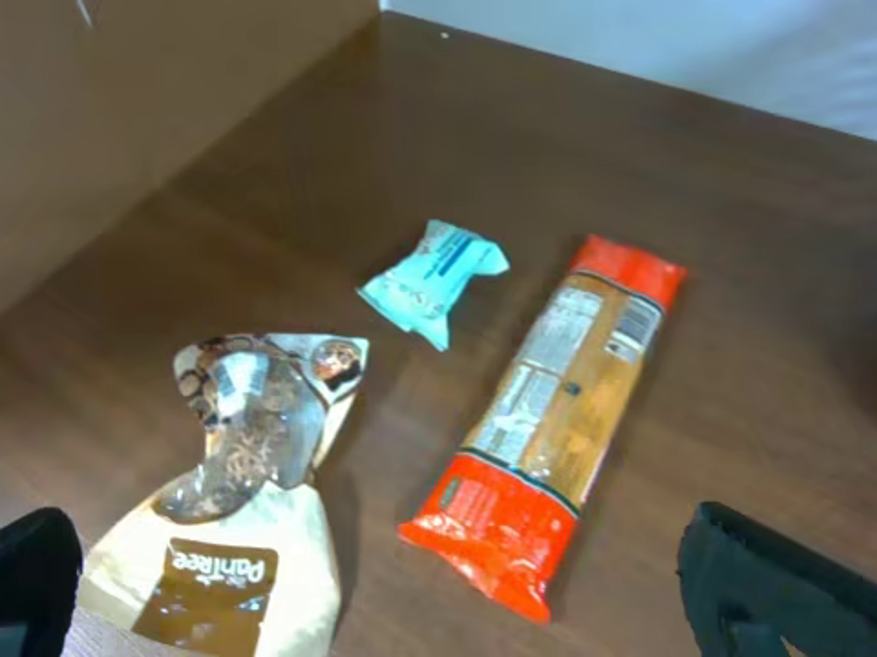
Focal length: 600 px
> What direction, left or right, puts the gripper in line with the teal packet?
right
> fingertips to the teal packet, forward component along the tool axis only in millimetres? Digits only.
348
